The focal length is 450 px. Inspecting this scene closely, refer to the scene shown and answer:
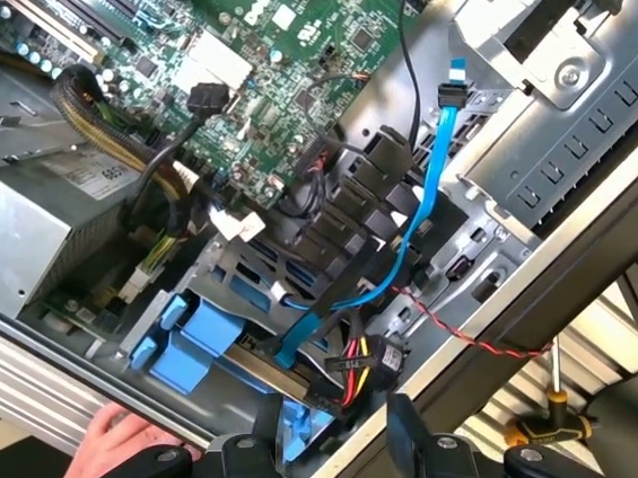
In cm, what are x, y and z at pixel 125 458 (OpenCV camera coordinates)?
(-17.1, 19.5, 38.5)

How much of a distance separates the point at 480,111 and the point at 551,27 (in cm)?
6.2

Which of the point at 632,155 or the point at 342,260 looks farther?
the point at 342,260

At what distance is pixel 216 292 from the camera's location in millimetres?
243

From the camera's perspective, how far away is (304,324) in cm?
19.1

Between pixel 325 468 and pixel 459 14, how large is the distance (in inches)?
10.42

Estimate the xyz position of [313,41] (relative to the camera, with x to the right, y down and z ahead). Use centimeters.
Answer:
(-0.4, -14.4, 32.1)

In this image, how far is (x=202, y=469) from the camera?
0.303 ft

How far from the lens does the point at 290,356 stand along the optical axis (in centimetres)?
18.4

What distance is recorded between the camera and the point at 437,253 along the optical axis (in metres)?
0.293

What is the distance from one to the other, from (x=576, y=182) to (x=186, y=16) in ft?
0.933

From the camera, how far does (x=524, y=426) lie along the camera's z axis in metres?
0.458

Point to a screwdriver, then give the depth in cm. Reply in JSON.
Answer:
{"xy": [557, 413], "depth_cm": 44.3}

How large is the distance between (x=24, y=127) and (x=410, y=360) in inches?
10.37

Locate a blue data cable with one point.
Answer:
[428, 177]

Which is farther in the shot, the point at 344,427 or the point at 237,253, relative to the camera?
the point at 237,253

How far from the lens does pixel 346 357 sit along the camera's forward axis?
21.1cm

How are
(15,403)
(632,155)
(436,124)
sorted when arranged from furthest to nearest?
(15,403) → (436,124) → (632,155)

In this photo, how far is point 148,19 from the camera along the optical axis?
0.977 feet
